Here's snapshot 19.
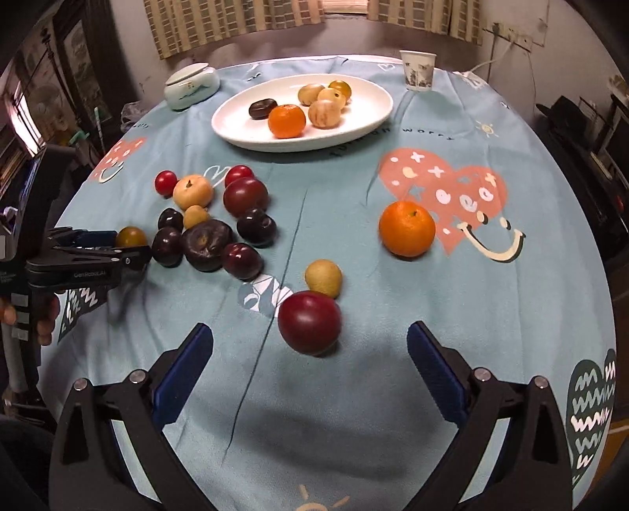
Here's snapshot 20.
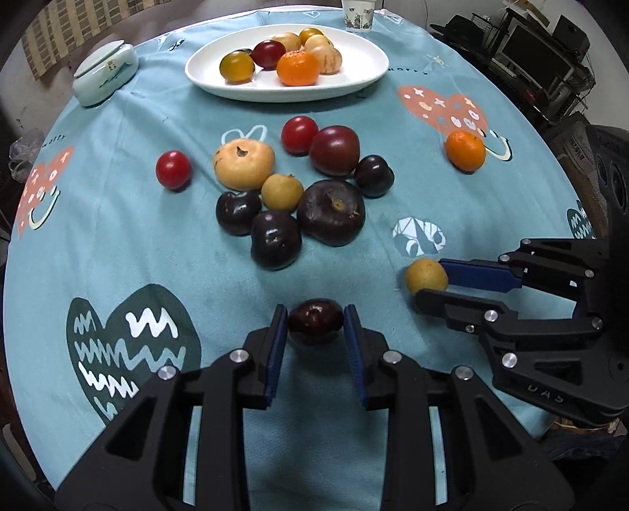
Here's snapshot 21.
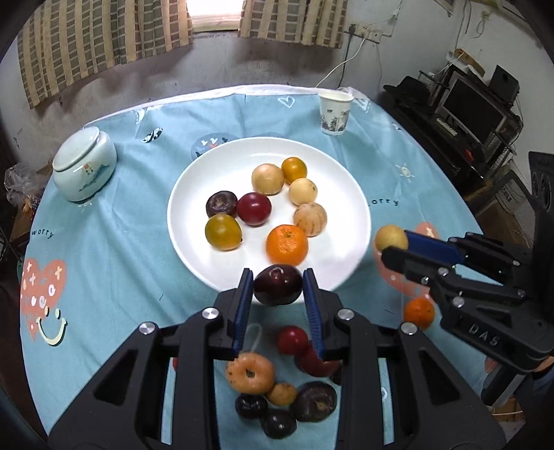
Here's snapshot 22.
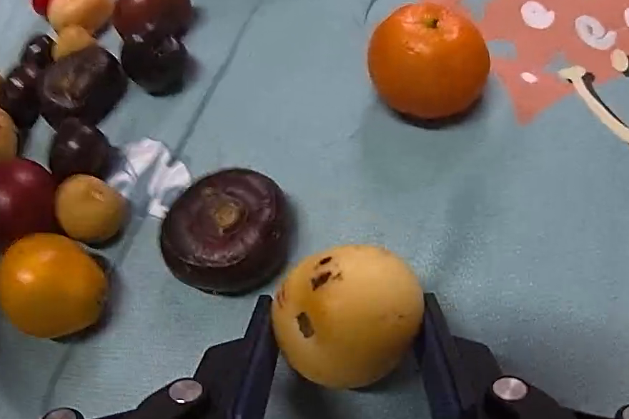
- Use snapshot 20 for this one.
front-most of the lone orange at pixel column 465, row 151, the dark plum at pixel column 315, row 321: dark plum
